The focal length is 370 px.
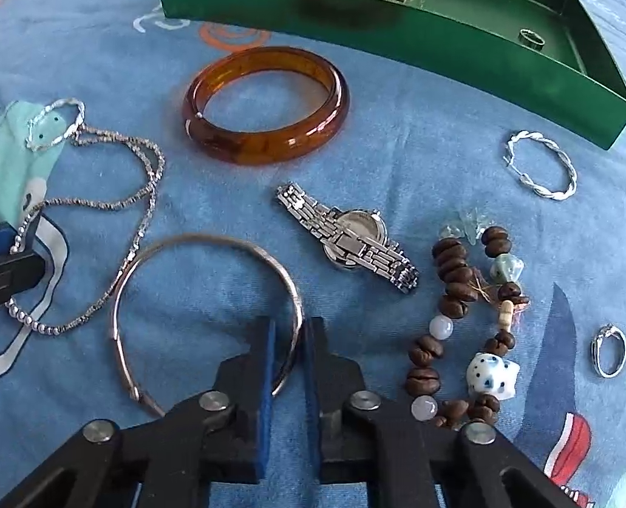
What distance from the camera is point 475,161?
0.146 m

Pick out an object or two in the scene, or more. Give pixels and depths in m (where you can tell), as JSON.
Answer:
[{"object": "green tray", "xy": [402, 17], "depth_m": 0.157}, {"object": "thin silver bangle", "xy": [207, 303]}, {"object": "large amber bangle", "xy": [268, 115]}, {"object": "small ring", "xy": [608, 351]}, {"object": "brown bead bracelet", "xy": [469, 327]}, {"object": "silver watch", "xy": [347, 242], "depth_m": 0.126}]

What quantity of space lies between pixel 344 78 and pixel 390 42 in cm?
3.5

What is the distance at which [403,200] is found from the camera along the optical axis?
137 millimetres

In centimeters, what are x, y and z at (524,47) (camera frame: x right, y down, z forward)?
(10.6, -9.8, 14.1)

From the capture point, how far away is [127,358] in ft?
0.370

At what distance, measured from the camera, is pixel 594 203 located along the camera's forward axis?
13.8cm

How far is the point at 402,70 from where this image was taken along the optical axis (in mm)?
175

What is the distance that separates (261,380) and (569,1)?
39.7 centimetres

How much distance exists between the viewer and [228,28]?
19.5 centimetres

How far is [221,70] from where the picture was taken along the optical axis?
166mm

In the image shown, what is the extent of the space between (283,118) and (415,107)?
0.062 metres

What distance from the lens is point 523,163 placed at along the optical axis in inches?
5.75

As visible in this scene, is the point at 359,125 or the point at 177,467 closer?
the point at 177,467

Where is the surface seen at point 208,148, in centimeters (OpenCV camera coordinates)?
(-4.4, -4.4, 14.8)

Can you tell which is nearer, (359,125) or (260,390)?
(260,390)

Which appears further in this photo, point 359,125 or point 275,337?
point 359,125

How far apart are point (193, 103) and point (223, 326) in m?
0.100
